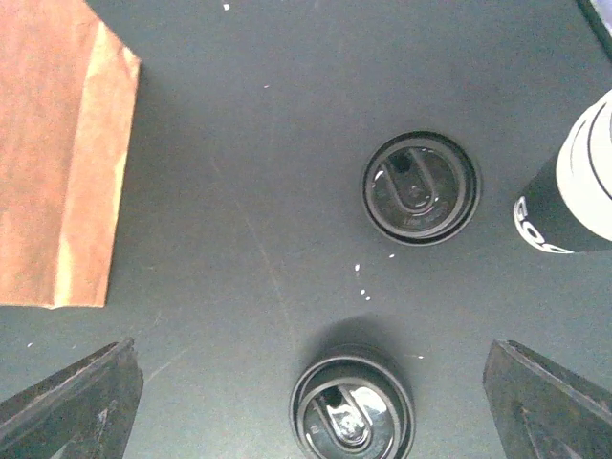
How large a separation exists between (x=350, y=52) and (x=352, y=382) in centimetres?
29.6

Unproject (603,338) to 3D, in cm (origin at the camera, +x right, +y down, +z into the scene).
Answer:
(22.6, 8.1, 27.7)

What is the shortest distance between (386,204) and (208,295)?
0.173m

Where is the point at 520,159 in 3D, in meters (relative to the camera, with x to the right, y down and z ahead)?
(0.185, -0.061, 0.314)

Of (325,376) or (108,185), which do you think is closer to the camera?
(325,376)

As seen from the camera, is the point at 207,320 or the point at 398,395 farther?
the point at 207,320

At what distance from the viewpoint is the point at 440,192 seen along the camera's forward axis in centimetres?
26.0

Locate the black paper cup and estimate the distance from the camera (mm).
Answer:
(571,185), 203 mm

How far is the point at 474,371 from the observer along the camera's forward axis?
286 mm

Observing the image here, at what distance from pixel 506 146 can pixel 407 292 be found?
0.151 meters

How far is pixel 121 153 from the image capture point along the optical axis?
1.209 feet

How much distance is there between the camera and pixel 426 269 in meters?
0.307

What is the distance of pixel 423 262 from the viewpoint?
0.308m

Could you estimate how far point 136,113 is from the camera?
0.384 m

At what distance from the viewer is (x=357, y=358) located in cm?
26.1

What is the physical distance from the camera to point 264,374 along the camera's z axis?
1.014 ft

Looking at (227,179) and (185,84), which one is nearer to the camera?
(227,179)

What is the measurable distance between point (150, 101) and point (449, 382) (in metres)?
0.382
